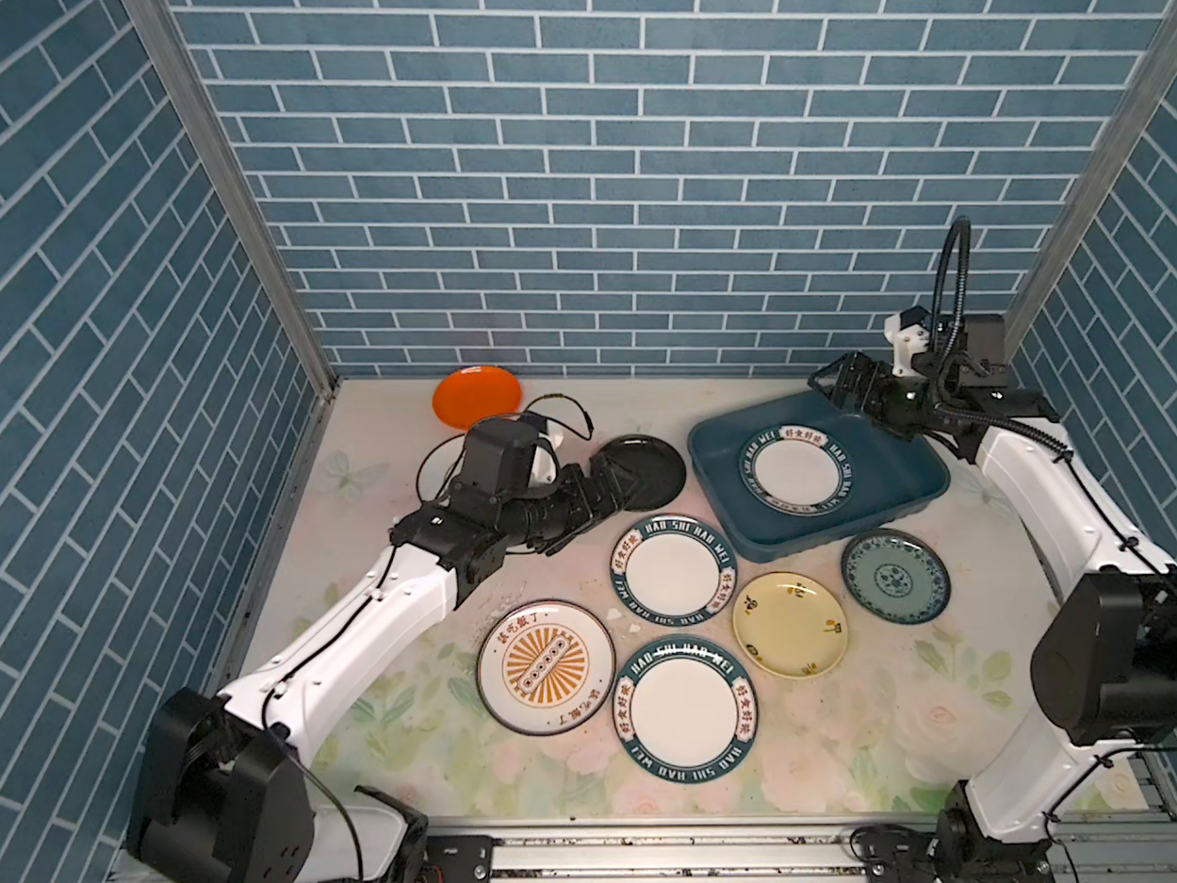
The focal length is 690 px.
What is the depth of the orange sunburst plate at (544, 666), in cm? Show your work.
Endpoints: (495, 715), (594, 616)
Real size: about 17.4 cm
Apparent size = sqrt((594 - 495)^2 + (715 - 616)^2) = 140 px
Depth = focal length * real size / apparent size = 690 * 17.4 / 140 = 85.8 cm
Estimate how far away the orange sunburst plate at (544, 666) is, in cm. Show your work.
Endpoints: (495, 617), (594, 715)
Real size: about 18.4 cm
Apparent size = sqrt((594 - 495)^2 + (715 - 617)^2) = 139 px
Depth = focal length * real size / apparent size = 690 * 18.4 / 139 = 91.3 cm
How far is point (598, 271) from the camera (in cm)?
112.0
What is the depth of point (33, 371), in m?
0.663
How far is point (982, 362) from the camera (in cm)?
69.2
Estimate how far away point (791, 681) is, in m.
0.892
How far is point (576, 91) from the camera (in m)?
0.901
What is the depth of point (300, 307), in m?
1.153
